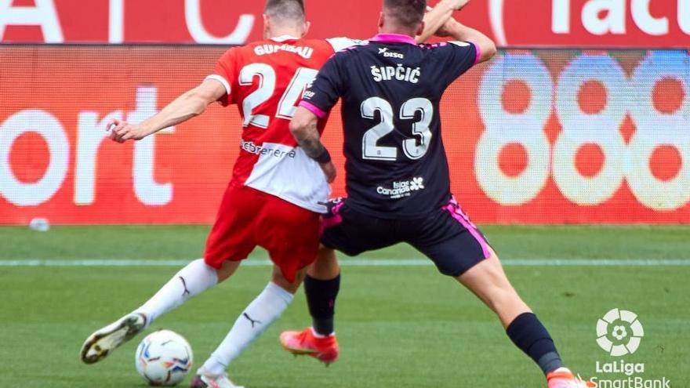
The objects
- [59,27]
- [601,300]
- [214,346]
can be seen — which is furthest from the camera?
[59,27]

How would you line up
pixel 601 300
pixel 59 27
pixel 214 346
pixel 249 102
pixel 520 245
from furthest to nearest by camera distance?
pixel 59 27 → pixel 520 245 → pixel 601 300 → pixel 214 346 → pixel 249 102

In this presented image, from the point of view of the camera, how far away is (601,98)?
88.0 feet

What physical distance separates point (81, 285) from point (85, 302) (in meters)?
1.48

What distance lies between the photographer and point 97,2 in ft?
118

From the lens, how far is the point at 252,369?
14.0 meters

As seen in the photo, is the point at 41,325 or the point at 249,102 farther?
the point at 41,325

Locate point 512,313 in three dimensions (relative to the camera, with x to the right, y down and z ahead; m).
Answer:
(0.77, 0.55, 11.35)

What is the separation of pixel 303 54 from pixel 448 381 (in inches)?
78.1

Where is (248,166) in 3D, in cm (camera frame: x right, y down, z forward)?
(-49, -14, 1256)

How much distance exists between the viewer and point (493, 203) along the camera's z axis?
2642cm

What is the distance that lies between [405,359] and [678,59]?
43.0 ft

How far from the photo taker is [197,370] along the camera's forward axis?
13.7 m

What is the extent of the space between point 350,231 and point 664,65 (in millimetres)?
15561

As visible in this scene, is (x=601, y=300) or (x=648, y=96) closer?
(x=601, y=300)

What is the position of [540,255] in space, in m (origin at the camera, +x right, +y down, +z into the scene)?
(1.85, 0.58, 23.36)

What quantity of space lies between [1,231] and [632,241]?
643 centimetres

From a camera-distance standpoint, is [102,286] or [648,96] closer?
[102,286]

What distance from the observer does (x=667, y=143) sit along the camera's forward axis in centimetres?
2655

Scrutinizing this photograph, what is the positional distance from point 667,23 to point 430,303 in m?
20.2

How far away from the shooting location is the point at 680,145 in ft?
86.9

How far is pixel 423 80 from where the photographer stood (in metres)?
11.5

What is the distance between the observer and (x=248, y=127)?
12.6m
